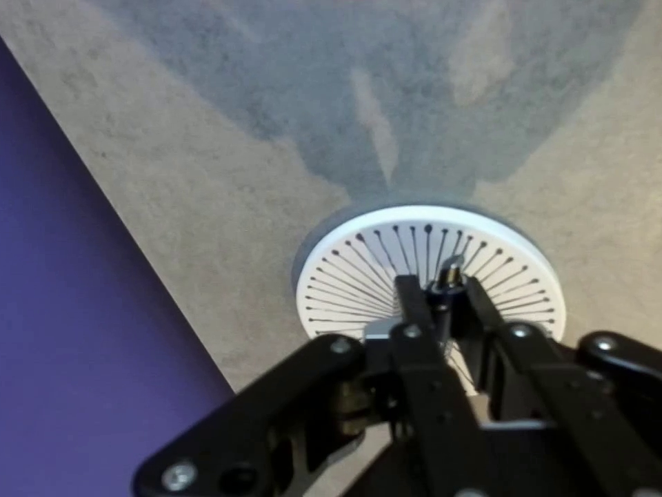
The picture puts the pen located at x=452, y=273 at a depth of 169 millimetres.
The spot at pixel x=535, y=462 sits 85 millimetres from the camera.
Comparing how far the spot at pixel x=294, y=182 and the spot at pixel x=520, y=441 are from the camera, the nearer is the spot at pixel x=520, y=441.
The depth of the spot at pixel x=511, y=48 is 133 millimetres.
